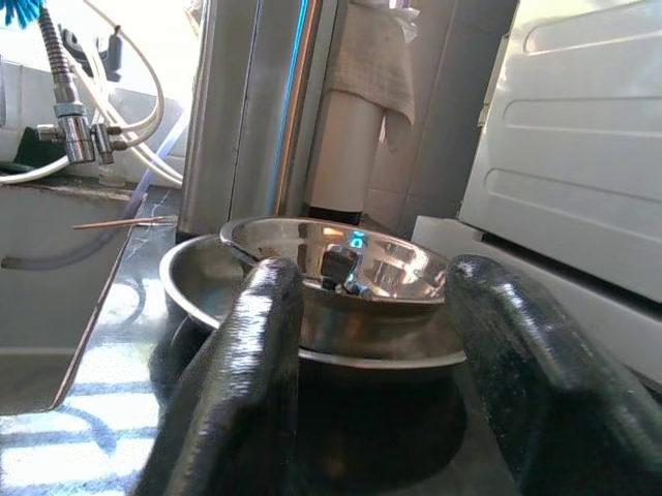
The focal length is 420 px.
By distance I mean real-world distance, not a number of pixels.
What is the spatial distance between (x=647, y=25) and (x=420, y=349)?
383 mm

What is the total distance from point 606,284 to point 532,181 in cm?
13.8

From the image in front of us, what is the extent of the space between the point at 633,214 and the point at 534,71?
0.707 feet

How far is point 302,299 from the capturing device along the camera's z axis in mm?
96

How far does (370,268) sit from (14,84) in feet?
1.62

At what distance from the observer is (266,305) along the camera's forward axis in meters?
0.07

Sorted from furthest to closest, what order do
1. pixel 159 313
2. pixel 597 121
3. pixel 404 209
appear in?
pixel 404 209 → pixel 597 121 → pixel 159 313

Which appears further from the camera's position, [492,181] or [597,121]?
[492,181]

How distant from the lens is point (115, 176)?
53.7 cm

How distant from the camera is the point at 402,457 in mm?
172

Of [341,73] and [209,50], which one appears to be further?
[341,73]

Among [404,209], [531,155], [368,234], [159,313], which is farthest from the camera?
[404,209]

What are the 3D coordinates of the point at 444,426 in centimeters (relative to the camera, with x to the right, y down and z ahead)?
(5.5, 8.8, 19.6)

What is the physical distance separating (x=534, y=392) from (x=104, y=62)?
0.63m

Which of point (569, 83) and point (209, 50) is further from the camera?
point (569, 83)

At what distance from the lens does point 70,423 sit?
0.14m

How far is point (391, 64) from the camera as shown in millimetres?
494

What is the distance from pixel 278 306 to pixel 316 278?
206mm

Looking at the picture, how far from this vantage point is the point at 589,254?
394 mm

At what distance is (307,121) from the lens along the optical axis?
34.6cm

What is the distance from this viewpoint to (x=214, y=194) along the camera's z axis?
0.35 metres

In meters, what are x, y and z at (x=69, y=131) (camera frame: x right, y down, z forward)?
(-0.237, -0.102, 0.369)

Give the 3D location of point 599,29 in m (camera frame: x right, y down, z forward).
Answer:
(0.272, -0.217, 0.411)
